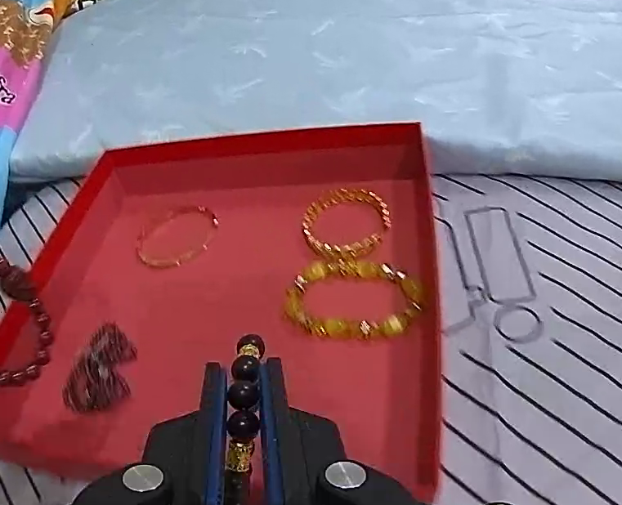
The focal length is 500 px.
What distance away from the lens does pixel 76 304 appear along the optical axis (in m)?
0.320

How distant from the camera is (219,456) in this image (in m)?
0.083

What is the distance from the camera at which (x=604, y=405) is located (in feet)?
0.712

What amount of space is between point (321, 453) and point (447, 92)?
344mm

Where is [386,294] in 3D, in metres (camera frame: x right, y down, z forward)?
(0.043, 0.024, 0.289)

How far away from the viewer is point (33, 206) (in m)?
0.415

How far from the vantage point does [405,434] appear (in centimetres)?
22.7

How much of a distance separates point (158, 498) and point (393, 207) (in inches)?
11.31

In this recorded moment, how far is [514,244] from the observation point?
0.982 feet

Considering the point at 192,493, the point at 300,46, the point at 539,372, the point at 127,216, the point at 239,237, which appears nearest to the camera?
the point at 192,493

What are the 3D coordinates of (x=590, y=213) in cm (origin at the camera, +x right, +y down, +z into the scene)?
(19.0, -2.6, 30.6)

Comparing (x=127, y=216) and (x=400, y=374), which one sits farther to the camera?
(x=127, y=216)

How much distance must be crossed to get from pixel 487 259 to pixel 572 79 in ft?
0.657

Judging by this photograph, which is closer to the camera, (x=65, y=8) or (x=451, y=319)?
(x=451, y=319)

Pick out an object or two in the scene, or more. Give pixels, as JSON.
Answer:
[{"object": "thin gold bangle", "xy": [177, 237]}, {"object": "gold bracelet", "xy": [346, 221]}, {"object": "yellow beaded bracelet", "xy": [357, 300]}]

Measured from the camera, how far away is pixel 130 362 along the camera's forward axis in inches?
11.02

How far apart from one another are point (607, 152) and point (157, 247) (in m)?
0.327

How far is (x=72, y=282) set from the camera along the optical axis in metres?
0.321
